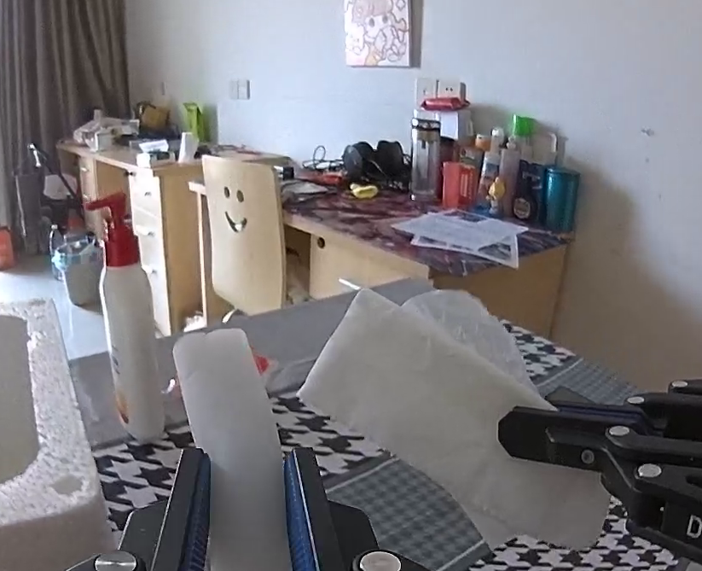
1. So is point (116, 26) further from the camera than 5 meters, would you say?
no
2. So which is further, point (337, 170) or point (321, 241)? Tell me briefly.
Of the pair point (337, 170) and point (321, 241), the one farther out is point (337, 170).
3. Distance from point (304, 527) to point (311, 33)? A rough figure will do. Tell me briefly.
The estimated distance from point (304, 527) to point (311, 33) is 2.0 meters.
4. Distance from camera to point (304, 527): does it exceed 0.1 meters?
no
5. Depth of point (503, 220) from the viewer? A rough figure will do. Tell me briefly.
Point (503, 220) has a depth from the camera of 1.2 meters.
6. Give me the depth of point (130, 392). A rough figure will do. Tell me briefly.
Looking through the camera, point (130, 392) is about 0.4 meters away.
7. Work out how far point (311, 33) is from the camera's viewpoint. A rough figure will do. Tell me briefly.
Point (311, 33) lies at roughly 1.8 meters from the camera.
